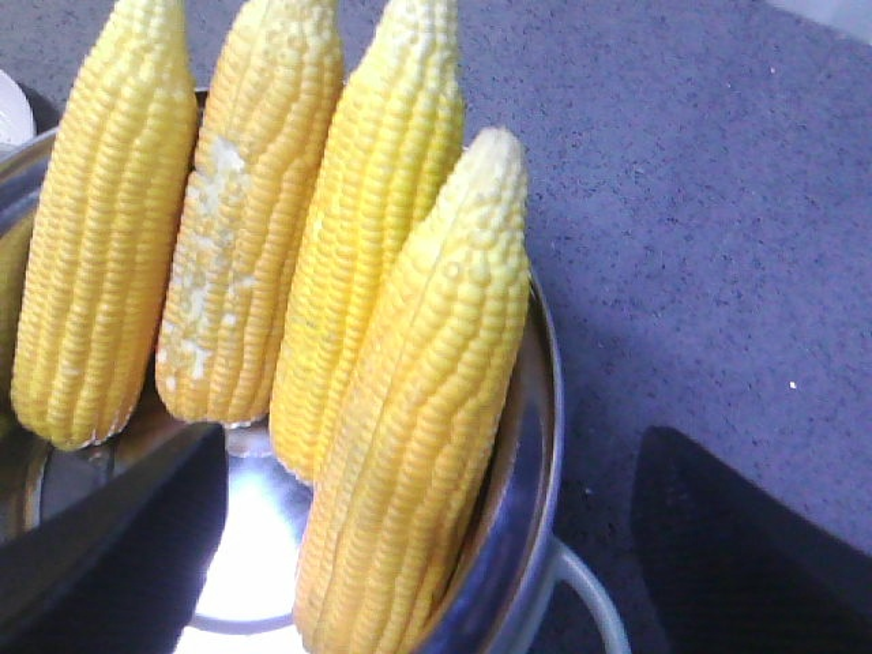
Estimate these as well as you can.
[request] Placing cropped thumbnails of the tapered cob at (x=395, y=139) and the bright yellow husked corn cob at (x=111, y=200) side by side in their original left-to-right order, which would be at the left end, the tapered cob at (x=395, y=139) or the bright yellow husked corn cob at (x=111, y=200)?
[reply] The bright yellow husked corn cob.
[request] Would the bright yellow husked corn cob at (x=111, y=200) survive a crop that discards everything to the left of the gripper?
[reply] No.
